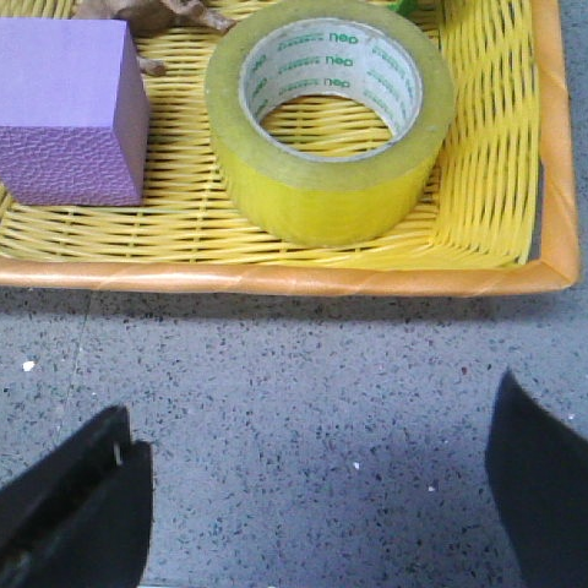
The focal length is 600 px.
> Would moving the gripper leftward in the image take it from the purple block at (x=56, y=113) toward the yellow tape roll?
No.
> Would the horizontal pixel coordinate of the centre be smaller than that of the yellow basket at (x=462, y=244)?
Yes.
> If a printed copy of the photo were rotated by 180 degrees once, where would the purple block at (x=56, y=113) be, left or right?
Right.
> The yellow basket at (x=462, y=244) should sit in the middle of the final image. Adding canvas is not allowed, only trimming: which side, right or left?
Left.
